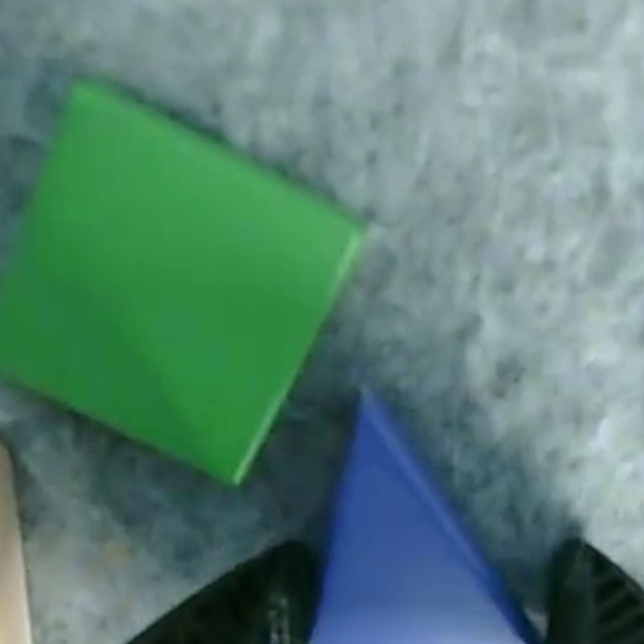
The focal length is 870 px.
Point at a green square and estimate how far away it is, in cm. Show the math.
Position in the image: (168, 288)
Opposite edges: (25, 217), (306, 349)
Span in pixels = √((306 − 25)² + (349 − 217)²) = 310 px
Actual span ≈ 3.4 cm
Depth = focal length × actual span ÷ span in pixels = 870 × 3.4 ÷ 310 = 9.5 cm
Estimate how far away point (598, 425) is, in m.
0.11
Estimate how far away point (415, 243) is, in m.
0.10
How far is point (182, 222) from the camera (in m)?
0.10
